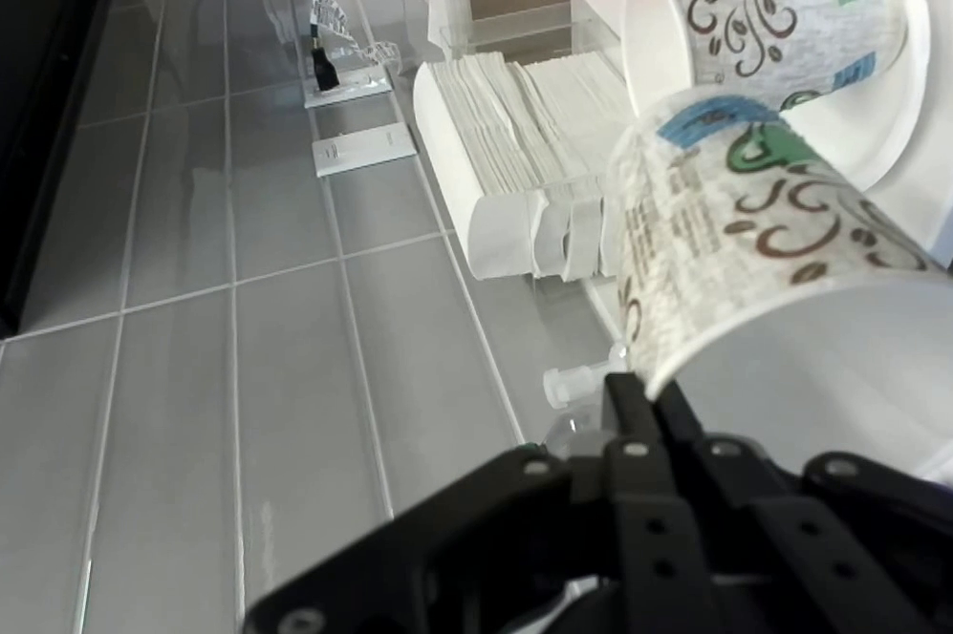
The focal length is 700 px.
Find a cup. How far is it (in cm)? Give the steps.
Position in the image: (833, 349)
Opposite edges: (609, 168), (951, 456)
Apparent span = √((951 - 609)² + (456 - 168)²) = 447 px
Actual span ≈ 12.7 cm
Distance = focal length × actual span / apparent span = 700 × 12.7 / 447 = 19.9 cm
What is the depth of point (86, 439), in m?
0.532
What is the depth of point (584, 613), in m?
0.090
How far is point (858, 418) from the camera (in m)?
0.189
